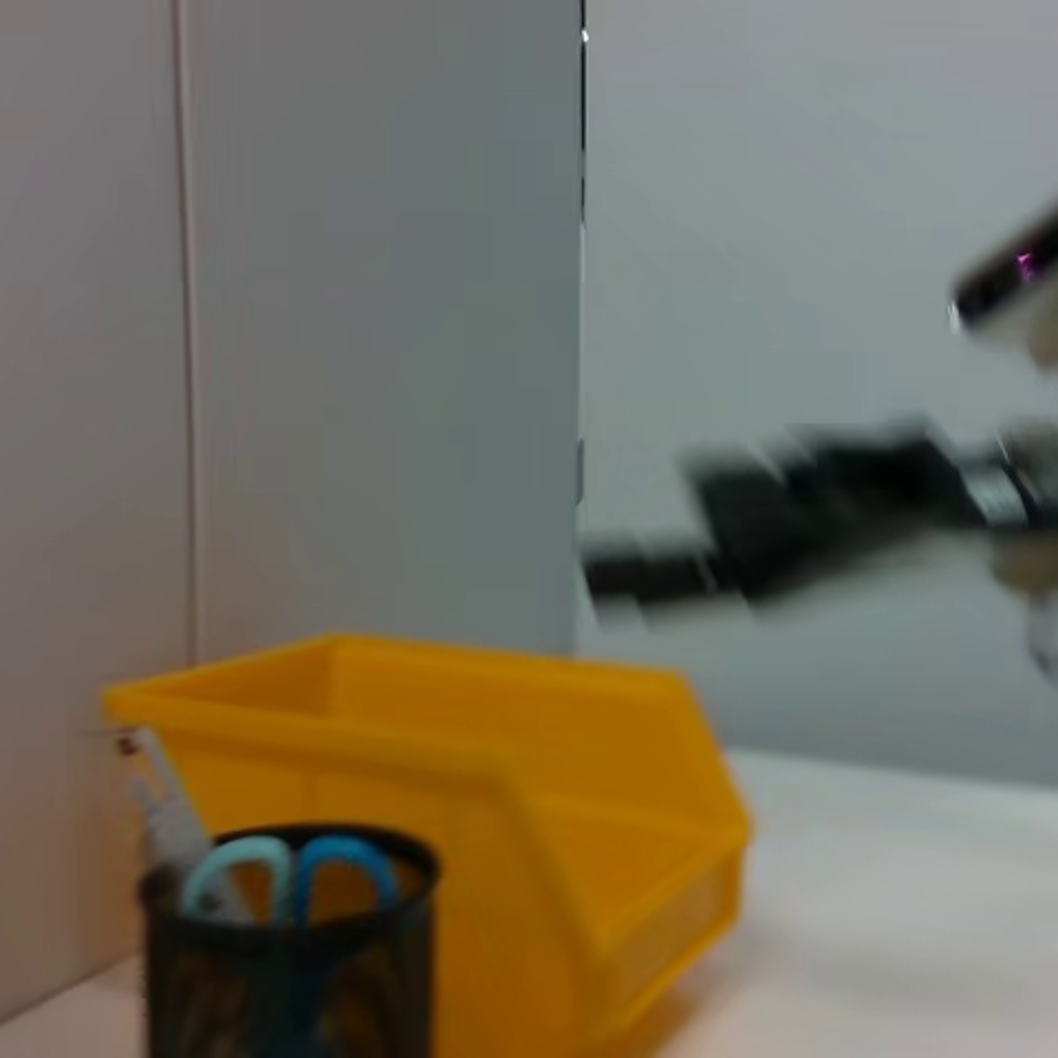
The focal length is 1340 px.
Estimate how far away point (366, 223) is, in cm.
70.0
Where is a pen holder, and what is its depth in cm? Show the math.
Location: (338, 986)
Edge pixels: (146, 941), (433, 941)
Apparent size = 433 - 146 = 287 px
True size ≈ 7.6 cm
Depth = focal length · true size / apparent size = 1340 · 7.6 / 287 = 35.5 cm
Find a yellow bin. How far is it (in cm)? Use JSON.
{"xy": [574, 799], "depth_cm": 57.7}
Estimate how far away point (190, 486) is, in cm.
58.8
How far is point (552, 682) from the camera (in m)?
0.579
